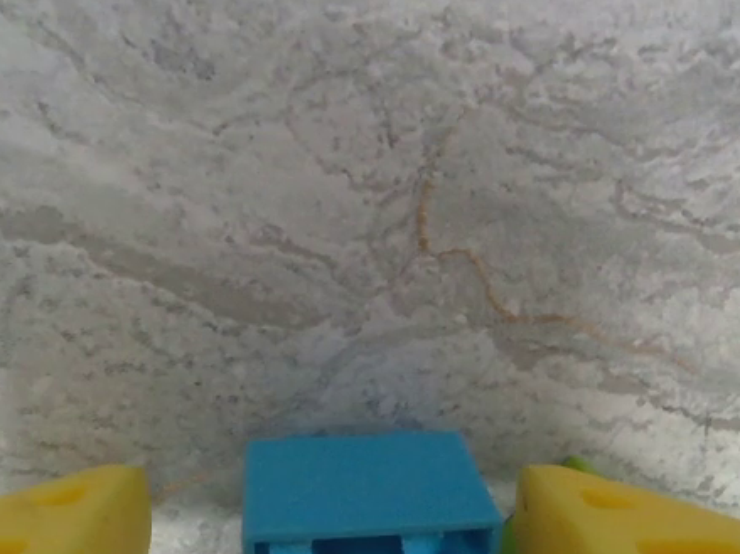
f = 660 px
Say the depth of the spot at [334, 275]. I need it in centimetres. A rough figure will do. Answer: 9 cm from the camera.
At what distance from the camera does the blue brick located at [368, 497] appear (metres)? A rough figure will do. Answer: The blue brick located at [368, 497] sits about 0.08 m away.
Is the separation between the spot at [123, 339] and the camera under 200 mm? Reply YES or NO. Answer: YES
